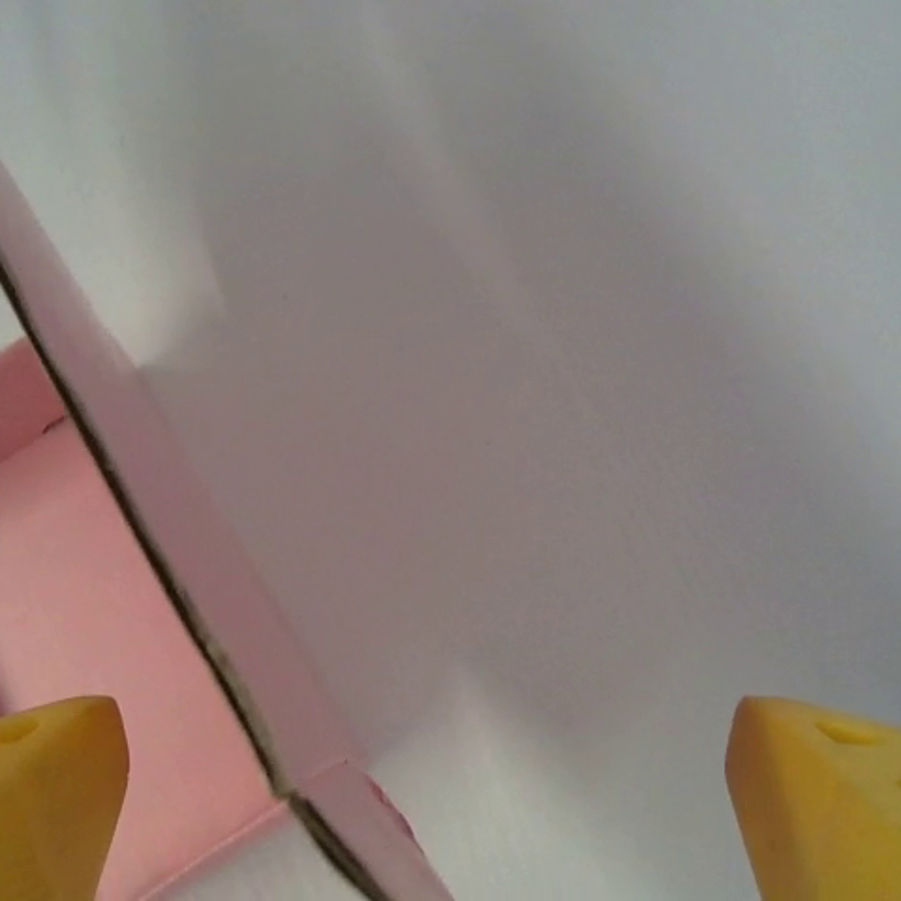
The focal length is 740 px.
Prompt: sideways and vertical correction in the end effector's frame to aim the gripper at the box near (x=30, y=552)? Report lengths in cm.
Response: 12.7 centimeters to the left, 5.8 centimeters down

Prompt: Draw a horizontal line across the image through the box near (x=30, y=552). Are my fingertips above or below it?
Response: below

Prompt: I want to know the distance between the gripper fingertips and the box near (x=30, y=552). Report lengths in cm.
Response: 18.7 centimeters

